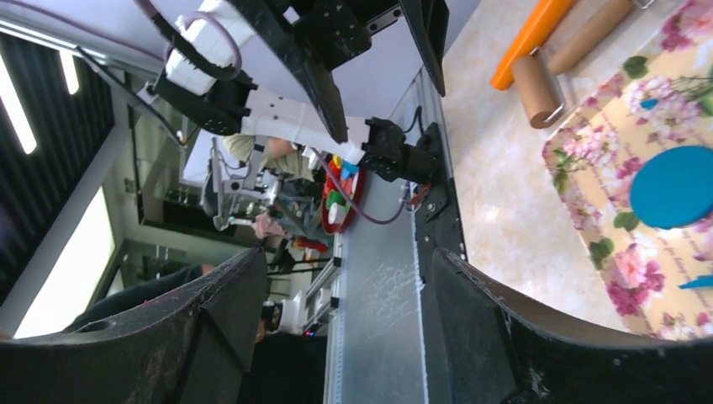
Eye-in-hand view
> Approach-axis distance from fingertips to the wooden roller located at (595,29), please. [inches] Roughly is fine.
Approximately 12 inches.
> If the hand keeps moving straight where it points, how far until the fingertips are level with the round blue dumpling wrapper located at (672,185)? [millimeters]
About 110 millimeters.
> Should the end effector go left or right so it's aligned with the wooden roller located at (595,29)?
Right.
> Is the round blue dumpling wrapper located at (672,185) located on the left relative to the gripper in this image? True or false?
false
